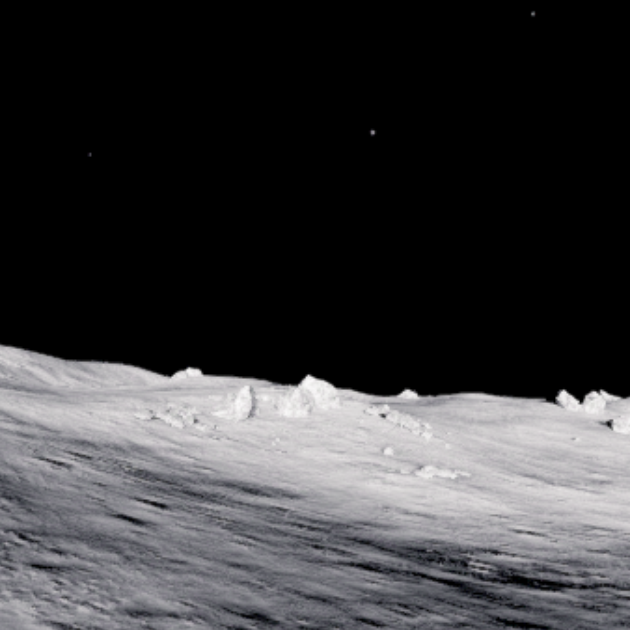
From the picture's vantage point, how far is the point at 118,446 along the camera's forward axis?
2839cm

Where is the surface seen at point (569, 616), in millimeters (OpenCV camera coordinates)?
(6092, 7291, 14087)

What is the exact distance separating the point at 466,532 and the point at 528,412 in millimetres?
55434

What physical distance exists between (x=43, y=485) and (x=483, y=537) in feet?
53.9

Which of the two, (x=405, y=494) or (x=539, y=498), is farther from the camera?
(x=539, y=498)

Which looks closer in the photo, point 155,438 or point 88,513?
point 88,513

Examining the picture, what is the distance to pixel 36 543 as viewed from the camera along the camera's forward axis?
1092 centimetres

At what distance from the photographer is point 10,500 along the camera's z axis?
13735 millimetres

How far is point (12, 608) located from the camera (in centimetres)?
800

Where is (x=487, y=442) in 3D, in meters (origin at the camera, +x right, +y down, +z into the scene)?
(14.59, 11.11, 50.32)

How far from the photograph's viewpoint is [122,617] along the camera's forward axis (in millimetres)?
8434

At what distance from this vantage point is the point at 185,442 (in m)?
33.0

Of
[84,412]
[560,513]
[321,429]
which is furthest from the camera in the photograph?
[321,429]

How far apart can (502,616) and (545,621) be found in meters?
1.08

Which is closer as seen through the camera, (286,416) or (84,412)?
(84,412)

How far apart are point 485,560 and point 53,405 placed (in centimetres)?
2635

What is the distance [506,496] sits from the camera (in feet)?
110

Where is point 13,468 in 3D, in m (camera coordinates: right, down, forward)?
(-9.17, 4.78, 17.86)

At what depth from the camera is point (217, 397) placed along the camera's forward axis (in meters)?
45.1

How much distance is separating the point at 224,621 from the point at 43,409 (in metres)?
27.8

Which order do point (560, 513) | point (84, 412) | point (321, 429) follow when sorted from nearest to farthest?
point (560, 513) → point (84, 412) → point (321, 429)

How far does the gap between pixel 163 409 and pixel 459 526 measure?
2218cm

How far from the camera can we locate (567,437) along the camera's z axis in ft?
204
